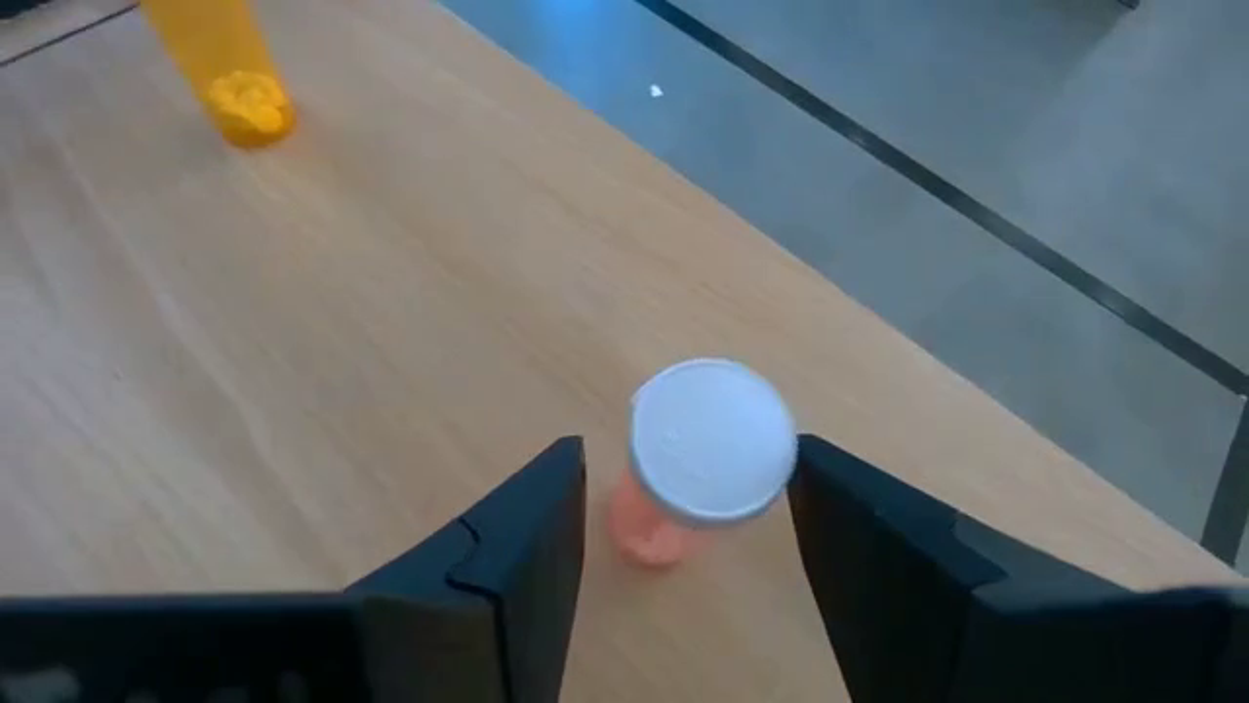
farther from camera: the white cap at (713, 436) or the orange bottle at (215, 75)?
orange bottle
